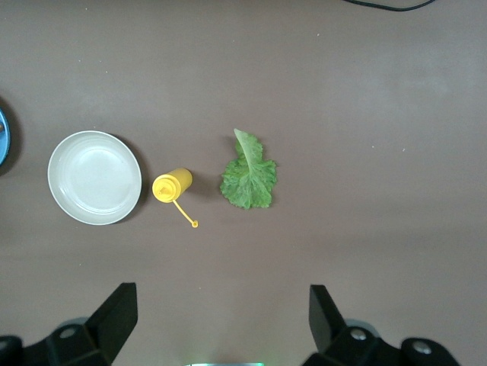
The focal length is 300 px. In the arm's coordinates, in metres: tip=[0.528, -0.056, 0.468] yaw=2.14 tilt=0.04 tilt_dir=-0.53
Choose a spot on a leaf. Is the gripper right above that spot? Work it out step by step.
Leaf: at (249, 175)
Going straight down, the gripper lands at: (245, 184)
Error right in the picture ≈ 0.008 m
Error up in the picture ≈ 0.018 m
Picture right, in the arm's axes = (cos(yaw), sin(yaw)) = (cos(2.14), sin(2.14)) = (-0.539, 0.842)
Picture up, in the arm's axes = (-sin(yaw), cos(yaw)) = (-0.842, -0.539)
Move = error right * picture right + error up * picture up = 0.008 * (-0.539, 0.842) + 0.018 * (-0.842, -0.539) = (-0.019, -0.003) m
Goal = tip + move = (0.528, -0.056) + (-0.019, -0.003) = (0.509, -0.059) m
Distance to move = sqrt((-0.019)^2 + (-0.003)^2) = 0.019 m
Lined up (within 0.02 m)? 0.019 < 0.02, so yes
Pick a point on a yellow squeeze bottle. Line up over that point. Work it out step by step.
Yellow squeeze bottle: at (170, 184)
Going straight down, the gripper lands at: (245, 184)
Error right in the picture ≈ -0.120 m
Error up in the picture ≈ 0.017 m
Picture right, in the arm's axes = (cos(yaw), sin(yaw)) = (cos(2.14), sin(2.14)) = (-0.539, 0.842)
Picture up, in the arm's axes = (-sin(yaw), cos(yaw)) = (-0.842, -0.539)
Move = error right * picture right + error up * picture up = -0.120 * (-0.539, 0.842) + 0.017 * (-0.842, -0.539) = (0.050, -0.110) m
Goal = tip + move = (0.528, -0.056) + (0.050, -0.110) = (0.578, -0.166) m
Distance to move = sqrt(0.050^2 + (-0.110)^2) = 0.121 m
Lined up before moving (within 0.02 m)? 0.121 >= 0.02, so no
